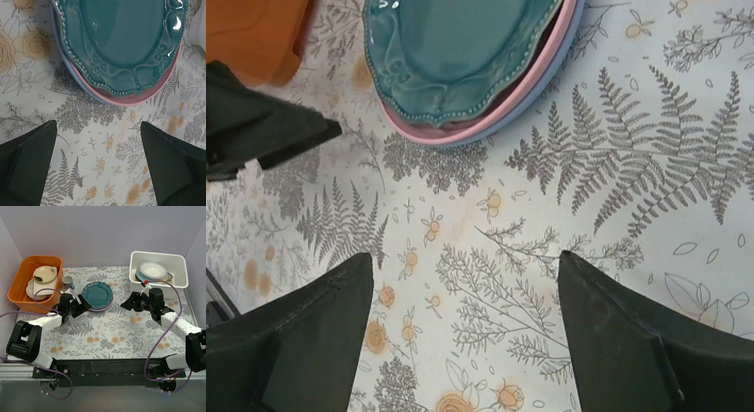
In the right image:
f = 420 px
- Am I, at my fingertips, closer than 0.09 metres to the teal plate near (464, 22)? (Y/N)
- N
